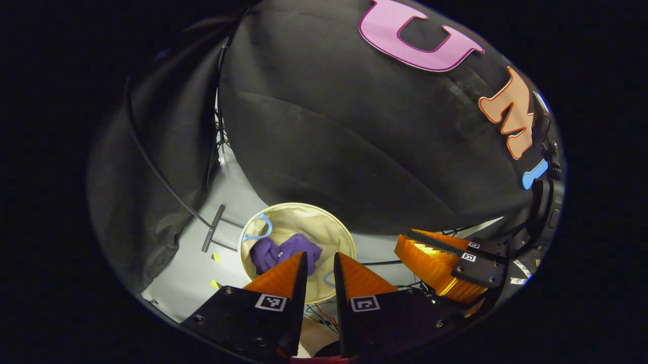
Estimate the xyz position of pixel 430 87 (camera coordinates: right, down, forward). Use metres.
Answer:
(0.195, -0.206, 0.190)

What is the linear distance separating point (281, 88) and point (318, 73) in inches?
3.49

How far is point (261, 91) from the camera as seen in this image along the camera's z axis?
29.1 centimetres

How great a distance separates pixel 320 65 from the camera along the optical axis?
221 mm

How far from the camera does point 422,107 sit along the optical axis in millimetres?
231

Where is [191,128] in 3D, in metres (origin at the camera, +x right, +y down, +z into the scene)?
(-0.426, -0.215, 0.359)

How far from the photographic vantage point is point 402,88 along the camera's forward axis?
0.215 m

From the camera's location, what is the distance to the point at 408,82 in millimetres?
201

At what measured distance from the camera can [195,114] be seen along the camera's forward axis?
0.339 m

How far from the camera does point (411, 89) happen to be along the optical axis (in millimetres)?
210

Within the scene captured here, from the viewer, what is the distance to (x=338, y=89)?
0.842ft

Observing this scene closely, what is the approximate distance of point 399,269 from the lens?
75.8 centimetres

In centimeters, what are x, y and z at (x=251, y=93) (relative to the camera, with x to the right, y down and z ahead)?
(-17.0, -25.2, 29.9)
